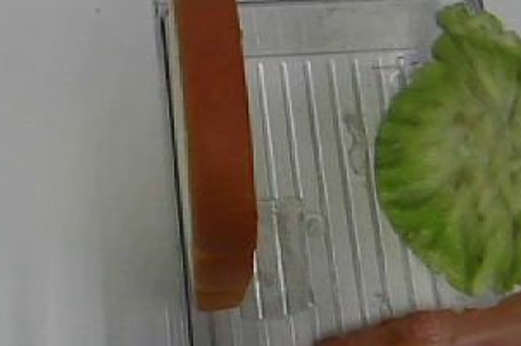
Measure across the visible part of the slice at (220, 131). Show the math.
Actual span ≈ 1.8 cm
Opposite edges: (187, 134), (249, 129)
Span in the image = √((249 - 187)² + (134 - 129)²) = 62 px
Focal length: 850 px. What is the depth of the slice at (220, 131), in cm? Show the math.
Depth = focal length · actual span / span in the image = 850 · 1.8 / 62 = 24.7 cm
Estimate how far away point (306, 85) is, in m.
0.39
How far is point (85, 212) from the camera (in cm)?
36.6
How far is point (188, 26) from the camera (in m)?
0.25
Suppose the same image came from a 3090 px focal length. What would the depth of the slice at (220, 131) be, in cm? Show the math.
Depth = focal length · actual span / span in the image = 3090 · 1.8 / 62 = 89.7 cm
